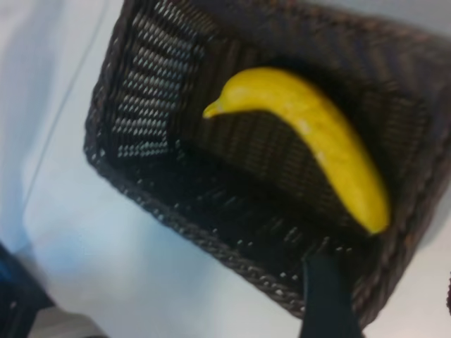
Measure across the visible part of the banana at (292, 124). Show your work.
Actual span ≈ 17.1 cm
Edges: (228, 80), (386, 190)
Span in the image = √((386 - 228)² + (190 - 80)²) = 193 px
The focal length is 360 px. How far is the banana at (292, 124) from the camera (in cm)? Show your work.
Distance = focal length · actual span / span in the image = 360 · 17.1 / 193 = 31.9 cm
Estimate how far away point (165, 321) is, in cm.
40.9
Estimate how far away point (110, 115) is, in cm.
36.5
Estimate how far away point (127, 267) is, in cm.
44.8
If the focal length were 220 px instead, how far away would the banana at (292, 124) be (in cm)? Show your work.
Distance = focal length · actual span / span in the image = 220 · 17.1 / 193 = 19.5 cm
